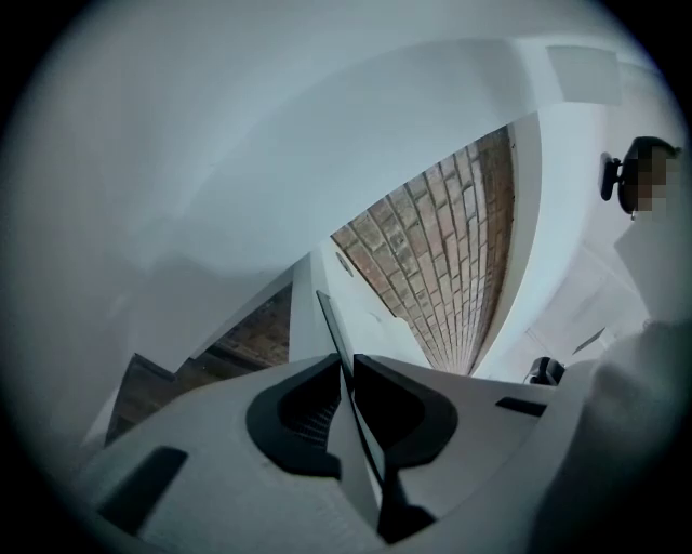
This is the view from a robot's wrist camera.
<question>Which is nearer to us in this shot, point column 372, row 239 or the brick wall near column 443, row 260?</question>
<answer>Point column 372, row 239</answer>
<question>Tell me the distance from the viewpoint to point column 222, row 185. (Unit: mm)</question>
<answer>139 millimetres</answer>
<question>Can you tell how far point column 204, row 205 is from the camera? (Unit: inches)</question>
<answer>5.7 inches</answer>
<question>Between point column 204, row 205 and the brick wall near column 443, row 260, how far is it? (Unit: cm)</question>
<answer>68.0 centimetres</answer>
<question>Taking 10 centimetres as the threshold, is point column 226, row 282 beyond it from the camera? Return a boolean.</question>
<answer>True</answer>
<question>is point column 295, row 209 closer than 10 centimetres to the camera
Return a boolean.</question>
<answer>False</answer>
